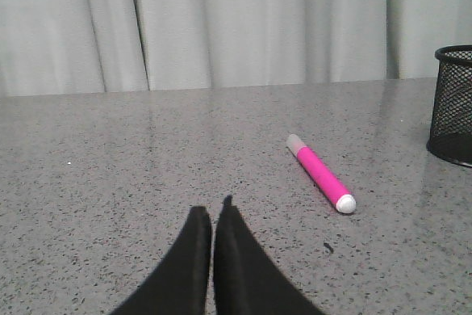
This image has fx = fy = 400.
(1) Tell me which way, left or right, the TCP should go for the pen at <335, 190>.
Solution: Compared with the jaws, the pen at <335, 190> is off to the right.
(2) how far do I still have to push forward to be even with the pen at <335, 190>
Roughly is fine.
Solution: The along-axis distance from the fingertips to the pen at <335, 190> works out to 173 mm.
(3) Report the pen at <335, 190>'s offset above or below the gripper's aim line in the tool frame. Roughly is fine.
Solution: The TCP, moving up or down in gripper coordinates to center on the pen at <335, 190>, needs to go 87 mm down.
